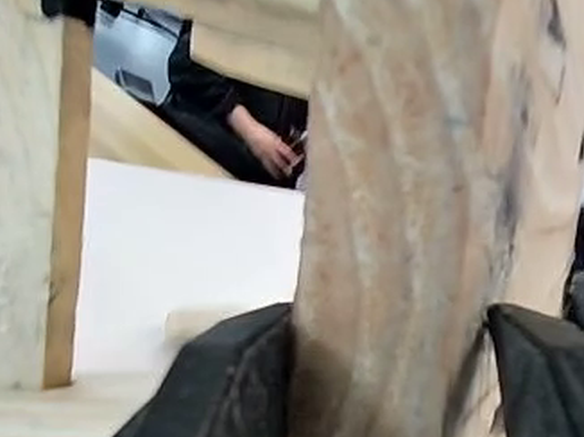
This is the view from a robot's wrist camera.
Distance of the leg at pixel (34,188) from the lens? In centimeters, please.
Answer:
13.9 cm
Any idea how far the spot at pixel (522,350) is from the spot at pixel (355,126)? In centimeters, please.
Answer:
4.2 cm
dist the spot at pixel (425,59) to the leg at pixel (34,188)? In centimeters, please.
Answer:
10.0 cm
Please report the distance between the lens and the spot at pixel (522,350). In centimeters, please.
Answer:
7.1 cm
Tell me how far it is between the spot at pixel (339,230) and the spot at pixel (353,342). In centimeters, please.
Answer:
1.8 cm
